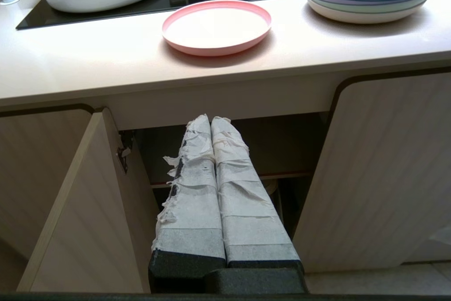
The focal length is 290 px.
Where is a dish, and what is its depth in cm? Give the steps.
Location: (216, 27)
Endpoints: (161, 32), (271, 24)
Span in pixels = sqrt((271 - 161)^2 + (32 - 24)^2) = 110 px
True span ≈ 19.9 cm
Distance from the camera = focal length * true span / span in pixels = 290 * 19.9 / 110 = 52.5 cm
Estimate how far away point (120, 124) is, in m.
0.519
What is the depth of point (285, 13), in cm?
56.6
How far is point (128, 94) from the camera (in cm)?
46.5
